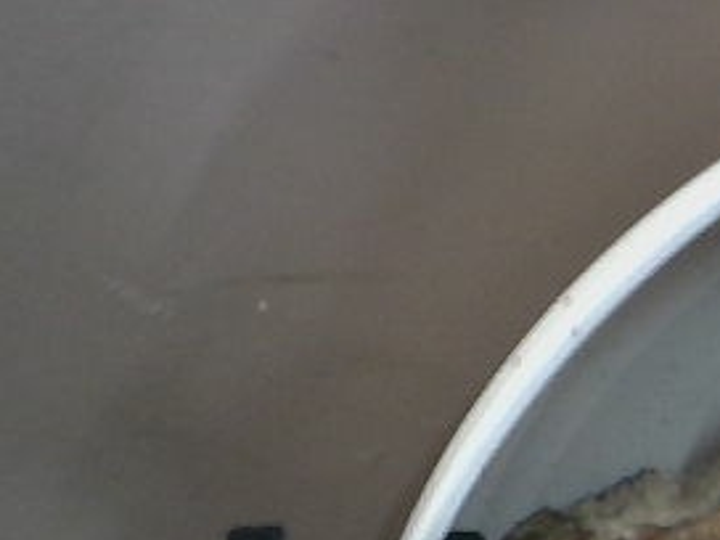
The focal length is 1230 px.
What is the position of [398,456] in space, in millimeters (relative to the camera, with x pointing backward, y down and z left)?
(-173, 26, -5)

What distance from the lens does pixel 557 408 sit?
164mm

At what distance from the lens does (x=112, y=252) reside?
0.502 ft

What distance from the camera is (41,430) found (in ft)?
0.524

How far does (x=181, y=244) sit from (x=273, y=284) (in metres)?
0.013

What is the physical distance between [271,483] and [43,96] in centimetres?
6.2

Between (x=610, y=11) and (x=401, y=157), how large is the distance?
0.032 metres

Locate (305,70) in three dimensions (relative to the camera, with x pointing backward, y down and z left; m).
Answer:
(-0.150, -0.025, 0.007)

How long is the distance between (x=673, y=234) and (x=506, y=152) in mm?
29

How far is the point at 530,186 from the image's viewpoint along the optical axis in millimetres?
163

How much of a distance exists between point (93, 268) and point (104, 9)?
1.30 inches

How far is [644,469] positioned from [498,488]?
0.022 metres

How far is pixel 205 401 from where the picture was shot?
0.164 metres

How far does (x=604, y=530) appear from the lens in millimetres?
168

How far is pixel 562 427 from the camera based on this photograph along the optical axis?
167 millimetres

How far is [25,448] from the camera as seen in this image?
160mm

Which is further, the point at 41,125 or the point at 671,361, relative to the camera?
the point at 671,361

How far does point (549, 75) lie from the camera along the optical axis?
158 millimetres

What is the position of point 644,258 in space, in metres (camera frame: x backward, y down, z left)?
(-0.139, -0.001, -0.031)
